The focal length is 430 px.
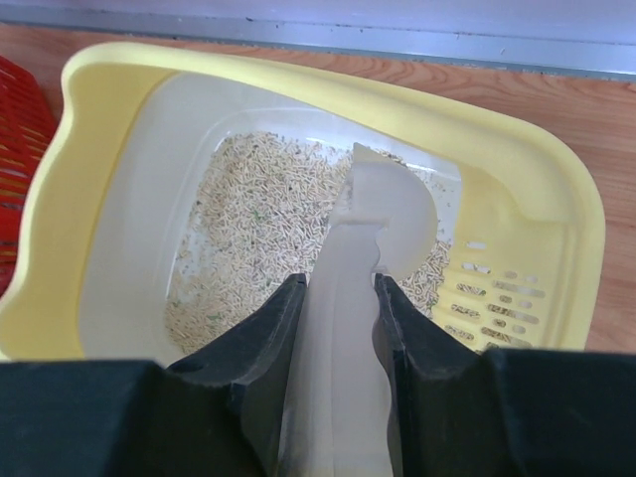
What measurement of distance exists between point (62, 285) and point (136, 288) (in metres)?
0.075

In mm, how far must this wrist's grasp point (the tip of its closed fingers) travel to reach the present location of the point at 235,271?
256

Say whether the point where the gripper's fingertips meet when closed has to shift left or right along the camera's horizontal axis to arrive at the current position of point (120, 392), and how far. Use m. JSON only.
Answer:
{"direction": "left", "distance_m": 0.017}

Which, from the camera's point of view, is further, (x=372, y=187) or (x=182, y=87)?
(x=182, y=87)

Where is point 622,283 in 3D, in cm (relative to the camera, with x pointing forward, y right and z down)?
(27.2, 20.3, 3.0)

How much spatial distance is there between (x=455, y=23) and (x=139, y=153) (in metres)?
0.287

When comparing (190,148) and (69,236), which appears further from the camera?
(190,148)

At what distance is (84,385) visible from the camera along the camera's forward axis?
3.4cm

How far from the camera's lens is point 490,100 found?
1.050 feet

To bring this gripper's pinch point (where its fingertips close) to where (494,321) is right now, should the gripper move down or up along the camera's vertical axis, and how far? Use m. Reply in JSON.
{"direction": "down", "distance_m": 0.026}

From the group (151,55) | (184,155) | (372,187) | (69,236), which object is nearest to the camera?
(372,187)

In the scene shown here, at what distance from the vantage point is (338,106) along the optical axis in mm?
227

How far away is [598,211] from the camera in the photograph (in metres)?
0.207

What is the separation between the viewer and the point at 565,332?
0.203m

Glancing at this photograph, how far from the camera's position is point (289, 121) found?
0.370 m

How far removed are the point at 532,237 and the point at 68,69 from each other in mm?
289

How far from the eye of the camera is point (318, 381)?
104 mm

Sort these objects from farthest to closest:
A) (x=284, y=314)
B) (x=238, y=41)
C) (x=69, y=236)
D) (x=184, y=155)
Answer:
(x=238, y=41) > (x=184, y=155) > (x=69, y=236) > (x=284, y=314)

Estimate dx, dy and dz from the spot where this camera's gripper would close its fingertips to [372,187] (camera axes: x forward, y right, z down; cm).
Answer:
(2.4, 2.1, -3.8)

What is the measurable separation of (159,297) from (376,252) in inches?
13.07

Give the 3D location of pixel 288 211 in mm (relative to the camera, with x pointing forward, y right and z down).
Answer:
(370, -25, -24)

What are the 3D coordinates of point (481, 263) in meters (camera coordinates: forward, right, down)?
(0.223, 0.087, 0.014)

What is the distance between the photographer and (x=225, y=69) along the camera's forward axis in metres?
0.237

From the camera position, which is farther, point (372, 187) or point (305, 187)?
point (305, 187)

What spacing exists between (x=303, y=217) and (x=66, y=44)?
414 mm

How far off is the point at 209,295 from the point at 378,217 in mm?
276

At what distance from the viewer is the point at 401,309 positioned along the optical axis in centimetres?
10.8
